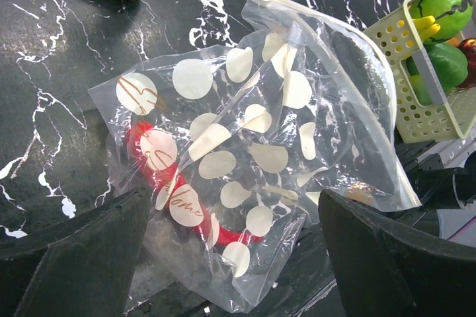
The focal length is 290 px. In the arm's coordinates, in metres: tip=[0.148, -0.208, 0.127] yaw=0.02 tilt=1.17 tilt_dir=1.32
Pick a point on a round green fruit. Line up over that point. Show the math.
Round green fruit: at (449, 14)
Going straight down, the gripper lands at: (186, 202)
Offset right in the image ≈ 0.358 m
Offset up in the image ≈ 0.270 m
Image right, in the arm's axes = (cos(yaw), sin(yaw)) = (cos(0.02), sin(0.02)) = (1.000, 0.020)
Image up, in the arm's axes = (-sin(yaw), cos(yaw)) = (-0.020, 1.000)
Move = offset right * image right + offset up * image up = 0.358 * (1.000, 0.020) + 0.270 * (-0.020, 1.000) = (0.353, 0.277) m
New position = tip + move = (0.148, -0.208) + (0.353, 0.277) = (0.501, 0.069) m
Length of the move = sqrt(0.353^2 + 0.277^2) = 0.449 m
Lined up before moving (within 0.02 m)? 0.449 >= 0.02, so no
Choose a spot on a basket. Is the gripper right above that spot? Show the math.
Basket: at (432, 122)
Going straight down, the gripper lands at: (186, 202)
Offset right in the image ≈ 0.370 m
Offset up in the image ≈ 0.127 m
Image right, in the arm's axes = (cos(yaw), sin(yaw)) = (cos(0.02), sin(0.02)) = (1.000, 0.020)
Image up, in the arm's axes = (-sin(yaw), cos(yaw)) = (-0.020, 1.000)
Move = offset right * image right + offset up * image up = 0.370 * (1.000, 0.020) + 0.127 * (-0.020, 1.000) = (0.367, 0.134) m
New position = tip + move = (0.148, -0.208) + (0.367, 0.134) = (0.515, -0.074) m
Length of the move = sqrt(0.367^2 + 0.134^2) = 0.391 m
Lined up (within 0.02 m)? 0.391 >= 0.02, so no
